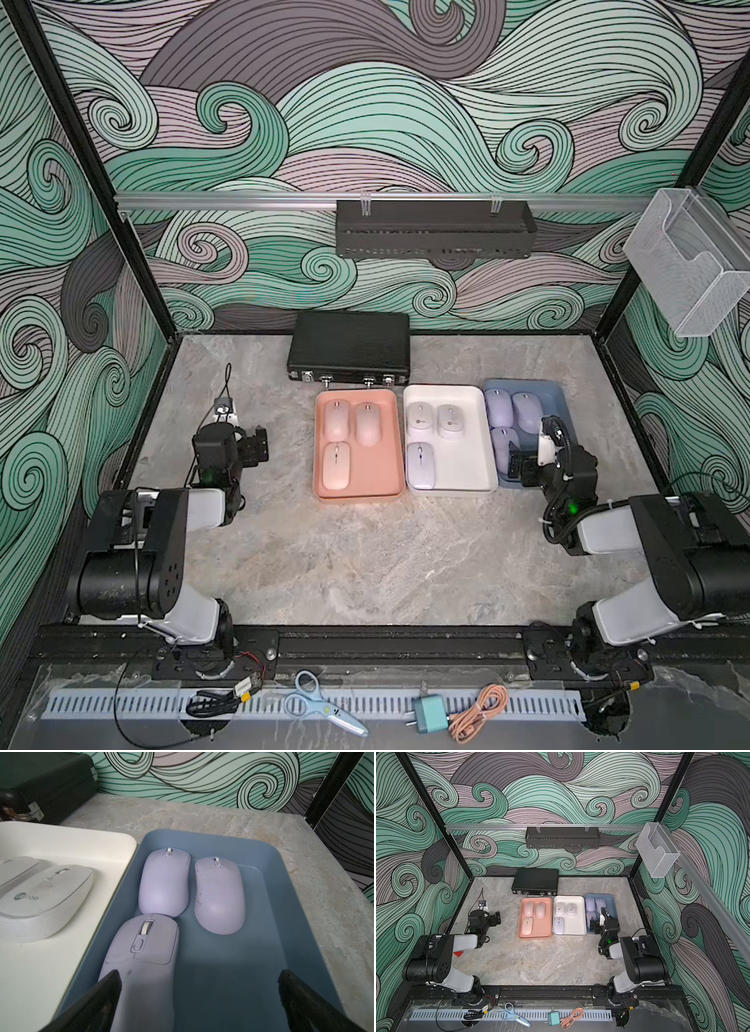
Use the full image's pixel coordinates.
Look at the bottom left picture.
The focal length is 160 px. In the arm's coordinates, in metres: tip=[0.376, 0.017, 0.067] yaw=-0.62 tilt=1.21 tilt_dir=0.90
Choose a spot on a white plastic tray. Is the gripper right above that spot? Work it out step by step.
White plastic tray: pixel (29, 970)
Spot straight below the gripper: (187, 1000)
Offset right in the picture ~ -0.141 m
Offset up in the picture ~ 0.019 m
Picture right, in the arm's axes = (cos(yaw), sin(yaw)) = (cos(-0.62), sin(-0.62)) = (0.814, -0.581)
Picture up, in the arm's axes = (-sin(yaw), cos(yaw)) = (0.581, 0.814)
Move = offset right * picture right + offset up * picture up = -0.141 * (0.814, -0.581) + 0.019 * (0.581, 0.814) = (-0.104, 0.097) m
Target = tip + move = (0.376, 0.017) + (-0.104, 0.097) = (0.272, 0.114) m
Distance to move = sqrt((-0.104)**2 + 0.097**2) = 0.142 m
Lined up (within 0.02 m)? 0.142 >= 0.02, so no
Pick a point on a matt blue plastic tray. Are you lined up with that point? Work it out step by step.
Matt blue plastic tray: pixel (235, 970)
Spot straight below the gripper: (187, 1000)
Offset right in the picture ~ 0.047 m
Offset up in the picture ~ 0.026 m
Picture right, in the arm's axes = (cos(yaw), sin(yaw)) = (cos(-0.62), sin(-0.62)) = (0.814, -0.581)
Picture up, in the arm's axes = (-sin(yaw), cos(yaw)) = (0.581, 0.814)
Move = offset right * picture right + offset up * picture up = 0.047 * (0.814, -0.581) + 0.026 * (0.581, 0.814) = (0.053, -0.006) m
Target = tip + move = (0.376, 0.017) + (0.053, -0.006) = (0.429, 0.011) m
Distance to move = sqrt(0.053**2 + (-0.006)**2) = 0.053 m
Lined up (within 0.02 m)? 0.053 >= 0.02, so no
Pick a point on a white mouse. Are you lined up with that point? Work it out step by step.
White mouse: pixel (41, 902)
Spot straight below the gripper: (187, 1000)
Offset right in the picture ~ -0.141 m
Offset up in the picture ~ 0.063 m
Picture right, in the arm's axes = (cos(yaw), sin(yaw)) = (cos(-0.62), sin(-0.62)) = (0.814, -0.581)
Picture up, in the arm's axes = (-sin(yaw), cos(yaw)) = (0.581, 0.814)
Move = offset right * picture right + offset up * picture up = -0.141 * (0.814, -0.581) + 0.063 * (0.581, 0.814) = (-0.078, 0.133) m
Target = tip + move = (0.376, 0.017) + (-0.078, 0.133) = (0.298, 0.150) m
Distance to move = sqrt((-0.078)**2 + 0.133**2) = 0.154 m
Lined up (within 0.02 m)? 0.154 >= 0.02, so no
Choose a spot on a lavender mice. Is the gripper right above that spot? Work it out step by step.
Lavender mice: pixel (165, 882)
Spot straight below the gripper: (187, 1000)
Offset right in the picture ~ -0.031 m
Offset up in the picture ~ 0.099 m
Picture right, in the arm's axes = (cos(yaw), sin(yaw)) = (cos(-0.62), sin(-0.62)) = (0.814, -0.581)
Picture up, in the arm's axes = (-sin(yaw), cos(yaw)) = (0.581, 0.814)
Move = offset right * picture right + offset up * picture up = -0.031 * (0.814, -0.581) + 0.099 * (0.581, 0.814) = (0.032, 0.099) m
Target = tip + move = (0.376, 0.017) + (0.032, 0.099) = (0.408, 0.116) m
Distance to move = sqrt(0.032**2 + 0.099**2) = 0.104 m
Lined up (within 0.02 m)? 0.104 >= 0.02, so no
